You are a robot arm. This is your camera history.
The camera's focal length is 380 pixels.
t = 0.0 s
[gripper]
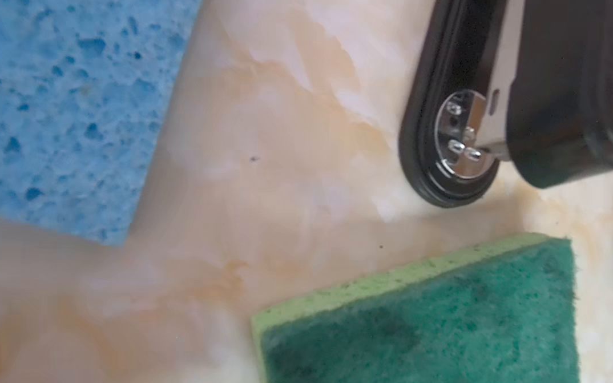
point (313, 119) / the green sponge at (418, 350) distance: 75mm
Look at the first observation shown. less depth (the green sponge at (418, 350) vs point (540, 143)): point (540, 143)
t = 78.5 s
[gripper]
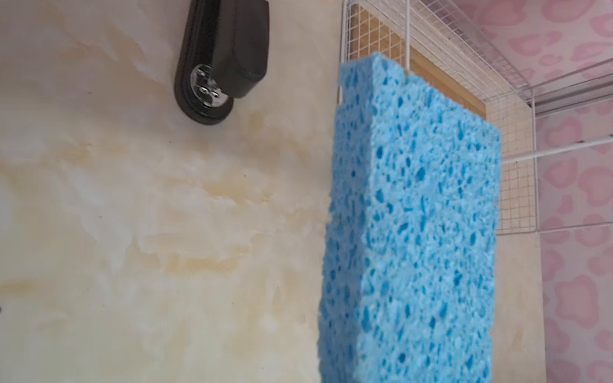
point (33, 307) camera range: 219mm
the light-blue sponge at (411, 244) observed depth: 105mm
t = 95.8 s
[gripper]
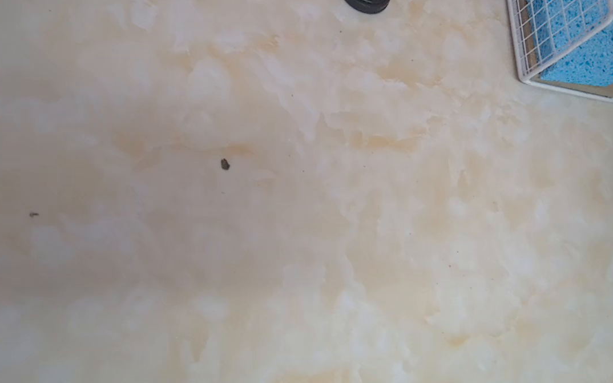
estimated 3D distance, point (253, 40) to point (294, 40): 27mm
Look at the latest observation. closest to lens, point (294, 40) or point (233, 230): point (233, 230)
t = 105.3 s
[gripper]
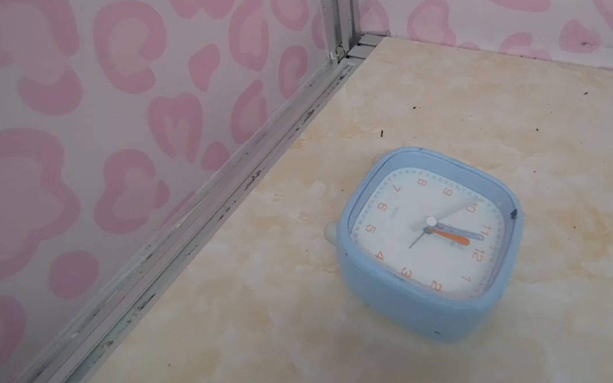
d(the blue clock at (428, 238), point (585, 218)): 119mm
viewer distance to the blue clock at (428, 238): 198mm
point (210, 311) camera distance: 239mm
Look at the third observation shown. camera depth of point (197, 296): 215mm
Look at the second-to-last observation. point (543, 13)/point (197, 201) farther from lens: point (543, 13)
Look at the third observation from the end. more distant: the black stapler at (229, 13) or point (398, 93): the black stapler at (229, 13)
